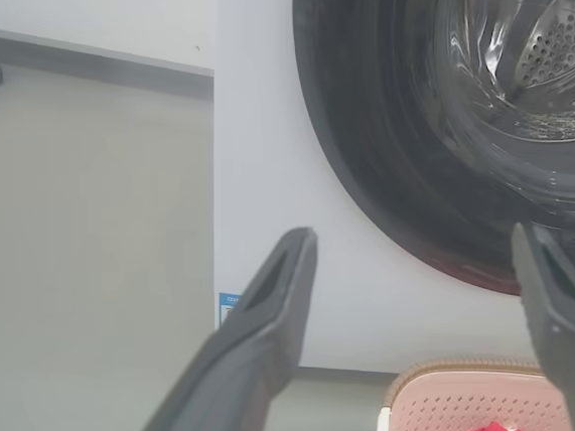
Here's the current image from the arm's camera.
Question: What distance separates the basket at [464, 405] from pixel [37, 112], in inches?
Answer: About 38.4 inches.

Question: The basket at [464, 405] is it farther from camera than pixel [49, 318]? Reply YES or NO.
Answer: NO.

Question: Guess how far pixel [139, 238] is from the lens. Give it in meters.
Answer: About 0.837 meters.

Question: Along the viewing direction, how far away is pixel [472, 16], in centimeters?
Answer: About 34.8 centimeters.

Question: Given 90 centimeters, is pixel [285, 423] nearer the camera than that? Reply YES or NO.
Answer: YES.

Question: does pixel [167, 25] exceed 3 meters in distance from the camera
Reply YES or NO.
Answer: NO.

